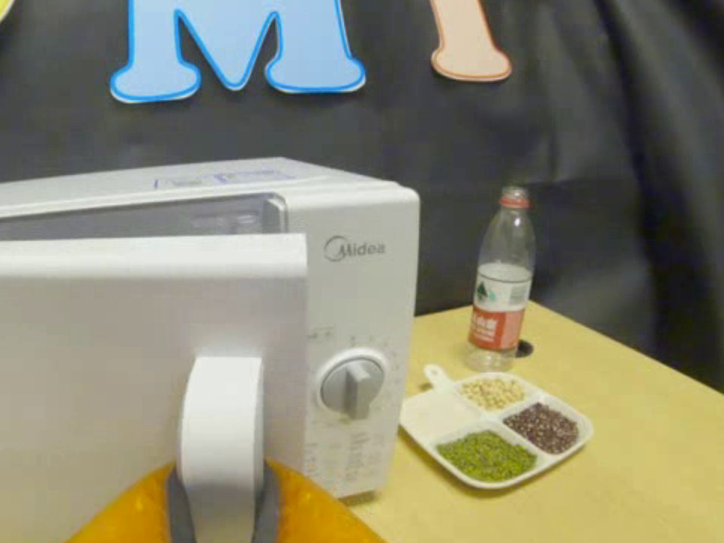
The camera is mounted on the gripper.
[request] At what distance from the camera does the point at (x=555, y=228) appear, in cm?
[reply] Roughly 88.3 centimetres.
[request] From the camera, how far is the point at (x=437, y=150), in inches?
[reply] The point at (x=437, y=150) sits about 29.2 inches away.
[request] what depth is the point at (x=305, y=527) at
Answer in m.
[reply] Close to 0.102 metres.
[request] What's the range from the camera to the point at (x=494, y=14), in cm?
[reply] 75.8 centimetres from the camera.
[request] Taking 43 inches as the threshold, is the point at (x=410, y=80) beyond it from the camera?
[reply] No.
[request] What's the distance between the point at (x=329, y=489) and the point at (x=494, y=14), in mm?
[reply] Approximately 880 millimetres.
